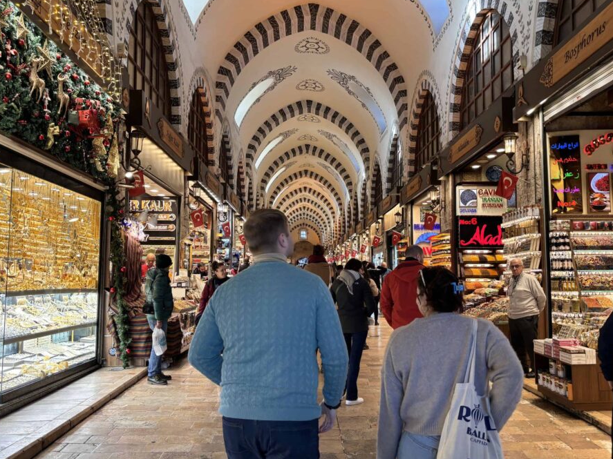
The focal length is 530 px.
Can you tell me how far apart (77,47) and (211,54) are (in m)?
7.14

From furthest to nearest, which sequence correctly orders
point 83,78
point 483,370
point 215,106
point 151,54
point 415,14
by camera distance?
point 215,106
point 415,14
point 151,54
point 83,78
point 483,370

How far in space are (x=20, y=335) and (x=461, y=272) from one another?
273 inches

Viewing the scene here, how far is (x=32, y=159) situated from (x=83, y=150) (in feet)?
2.81

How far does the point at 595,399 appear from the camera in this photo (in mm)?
4090

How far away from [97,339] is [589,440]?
15.8ft

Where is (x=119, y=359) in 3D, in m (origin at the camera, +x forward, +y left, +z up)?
(5.89, 2.07, -1.45)

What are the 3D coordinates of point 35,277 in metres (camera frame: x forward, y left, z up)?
(4.72, 2.39, -0.43)

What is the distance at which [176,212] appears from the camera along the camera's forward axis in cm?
952

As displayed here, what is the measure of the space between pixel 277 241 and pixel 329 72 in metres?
15.2

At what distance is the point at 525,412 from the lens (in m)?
4.35

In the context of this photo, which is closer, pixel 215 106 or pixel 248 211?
pixel 215 106

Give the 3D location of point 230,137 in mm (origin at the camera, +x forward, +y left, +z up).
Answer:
(15079, 2160, 2636)

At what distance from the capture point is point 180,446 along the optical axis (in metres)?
3.48

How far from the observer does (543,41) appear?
5707mm

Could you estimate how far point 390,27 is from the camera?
38.2 ft

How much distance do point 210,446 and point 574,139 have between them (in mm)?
5164

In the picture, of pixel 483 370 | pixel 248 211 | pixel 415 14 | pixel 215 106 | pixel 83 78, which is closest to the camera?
pixel 483 370

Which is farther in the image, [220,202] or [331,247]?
[331,247]

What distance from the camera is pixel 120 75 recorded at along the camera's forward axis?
5.88 m

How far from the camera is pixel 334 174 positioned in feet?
95.9

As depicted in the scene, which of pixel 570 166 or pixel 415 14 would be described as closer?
pixel 570 166

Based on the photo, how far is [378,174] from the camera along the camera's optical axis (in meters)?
18.8
